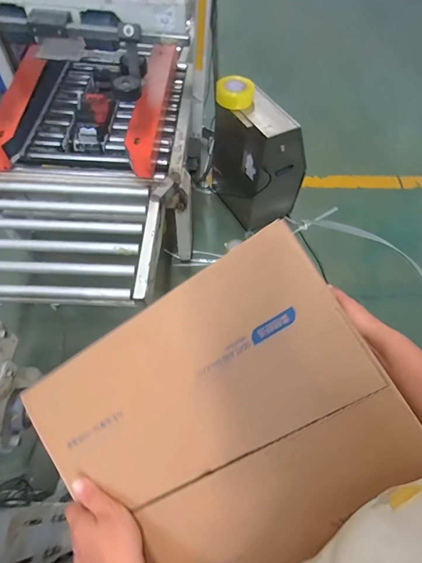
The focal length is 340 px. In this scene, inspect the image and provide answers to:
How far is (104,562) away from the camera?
33.0 centimetres

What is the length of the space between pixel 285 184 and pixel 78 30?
41.18 inches

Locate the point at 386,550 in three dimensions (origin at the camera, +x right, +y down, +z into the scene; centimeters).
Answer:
(11.4, 17.4, 21.6)

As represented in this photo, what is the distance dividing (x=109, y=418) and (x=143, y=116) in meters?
1.066

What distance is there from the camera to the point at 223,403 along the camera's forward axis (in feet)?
1.087

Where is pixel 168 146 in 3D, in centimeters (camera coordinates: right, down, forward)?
(-14.8, -47.3, 118.0)

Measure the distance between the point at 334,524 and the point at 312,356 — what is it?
0.155m

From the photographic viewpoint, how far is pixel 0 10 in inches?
32.67

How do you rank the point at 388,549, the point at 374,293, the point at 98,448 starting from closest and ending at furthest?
the point at 388,549, the point at 98,448, the point at 374,293

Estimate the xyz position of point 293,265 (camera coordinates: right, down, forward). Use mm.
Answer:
(77, -15, 315)

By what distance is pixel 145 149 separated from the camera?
1.051 meters

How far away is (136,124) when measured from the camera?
112.2 cm

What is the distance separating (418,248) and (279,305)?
5.505 ft

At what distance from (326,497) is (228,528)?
0.104 meters

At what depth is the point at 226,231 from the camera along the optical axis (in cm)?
167.3

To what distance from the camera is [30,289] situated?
0.905m

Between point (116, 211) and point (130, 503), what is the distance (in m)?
0.873

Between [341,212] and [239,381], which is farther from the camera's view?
[341,212]

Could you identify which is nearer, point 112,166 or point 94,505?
point 94,505

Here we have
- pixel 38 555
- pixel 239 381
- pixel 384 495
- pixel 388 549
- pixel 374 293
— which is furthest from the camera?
pixel 374 293

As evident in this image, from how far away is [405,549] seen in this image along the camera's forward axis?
209mm

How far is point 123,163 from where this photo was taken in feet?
3.695

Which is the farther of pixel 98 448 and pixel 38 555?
pixel 38 555
